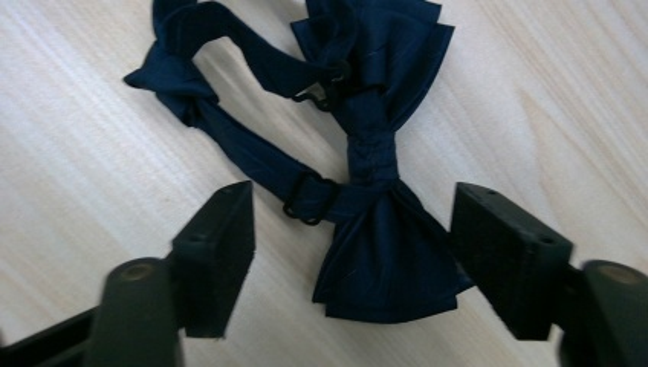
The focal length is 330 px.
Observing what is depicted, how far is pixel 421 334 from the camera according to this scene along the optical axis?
0.137 metres

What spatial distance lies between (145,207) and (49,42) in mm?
65

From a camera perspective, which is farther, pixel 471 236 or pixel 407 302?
pixel 407 302

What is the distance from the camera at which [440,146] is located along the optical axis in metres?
0.130

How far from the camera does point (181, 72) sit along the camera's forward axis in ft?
0.345

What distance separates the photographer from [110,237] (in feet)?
0.403

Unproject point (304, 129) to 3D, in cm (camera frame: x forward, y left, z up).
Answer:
(12.5, 0.7, 2.0)

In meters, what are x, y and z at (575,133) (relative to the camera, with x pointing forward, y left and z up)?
(0.134, -0.103, 0.020)

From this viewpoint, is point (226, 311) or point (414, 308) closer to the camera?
point (226, 311)

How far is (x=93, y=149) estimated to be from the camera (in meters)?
0.119

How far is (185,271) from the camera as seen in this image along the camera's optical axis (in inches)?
2.58

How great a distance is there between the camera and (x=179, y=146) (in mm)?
122

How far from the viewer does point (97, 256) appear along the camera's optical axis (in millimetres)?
123

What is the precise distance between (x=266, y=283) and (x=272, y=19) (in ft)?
0.324

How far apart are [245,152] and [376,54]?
0.054 meters

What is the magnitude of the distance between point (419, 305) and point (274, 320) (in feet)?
0.184

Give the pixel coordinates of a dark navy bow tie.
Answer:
(375, 161)

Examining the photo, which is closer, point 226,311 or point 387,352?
point 226,311
